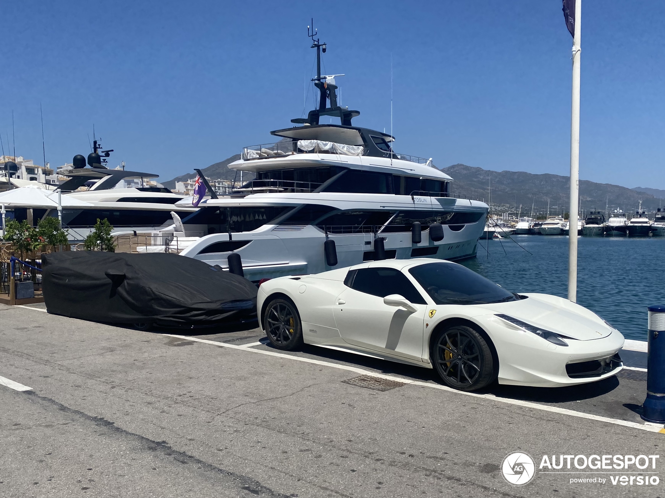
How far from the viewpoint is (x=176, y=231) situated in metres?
21.2

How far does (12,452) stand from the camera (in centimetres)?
396

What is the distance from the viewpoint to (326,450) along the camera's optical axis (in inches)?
158

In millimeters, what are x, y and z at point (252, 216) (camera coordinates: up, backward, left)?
(1163, -20281, 2851)

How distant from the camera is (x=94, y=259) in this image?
984 centimetres

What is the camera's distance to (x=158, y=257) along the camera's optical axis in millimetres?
9766

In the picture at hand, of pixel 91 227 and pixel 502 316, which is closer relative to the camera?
pixel 502 316

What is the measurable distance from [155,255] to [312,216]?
11022mm

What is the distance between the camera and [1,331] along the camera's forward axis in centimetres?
877

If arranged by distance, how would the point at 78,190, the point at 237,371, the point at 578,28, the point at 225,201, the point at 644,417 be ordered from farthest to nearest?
the point at 78,190, the point at 225,201, the point at 578,28, the point at 237,371, the point at 644,417

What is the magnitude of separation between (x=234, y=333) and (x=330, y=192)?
1328 cm

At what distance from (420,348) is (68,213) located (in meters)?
26.9

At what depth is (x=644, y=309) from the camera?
1695cm

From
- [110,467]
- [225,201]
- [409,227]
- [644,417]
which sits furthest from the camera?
[409,227]

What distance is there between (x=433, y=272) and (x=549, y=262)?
34.5m

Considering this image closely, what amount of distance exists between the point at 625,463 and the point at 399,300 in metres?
2.59

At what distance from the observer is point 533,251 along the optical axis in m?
52.4

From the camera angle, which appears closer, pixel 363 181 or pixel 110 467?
pixel 110 467

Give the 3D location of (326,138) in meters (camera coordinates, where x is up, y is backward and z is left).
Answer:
(5.09, -26.23, 0.27)

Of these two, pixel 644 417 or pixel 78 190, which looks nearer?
pixel 644 417

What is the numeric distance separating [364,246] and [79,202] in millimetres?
15346

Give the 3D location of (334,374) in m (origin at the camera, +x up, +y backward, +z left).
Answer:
(-1.36, -6.14, -0.02)

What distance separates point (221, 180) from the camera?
24422 mm
